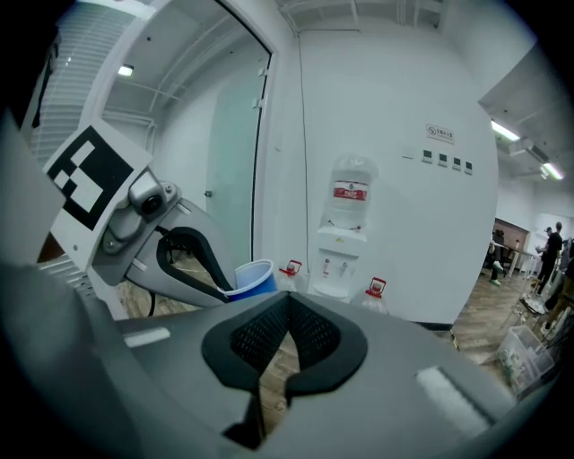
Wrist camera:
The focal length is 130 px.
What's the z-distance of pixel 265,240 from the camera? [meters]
1.108 m.
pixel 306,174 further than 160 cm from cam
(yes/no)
No.
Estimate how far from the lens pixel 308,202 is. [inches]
42.0 in.
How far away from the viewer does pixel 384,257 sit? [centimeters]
89.2 cm.
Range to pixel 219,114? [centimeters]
116.3 cm.
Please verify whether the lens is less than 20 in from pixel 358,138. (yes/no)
No.
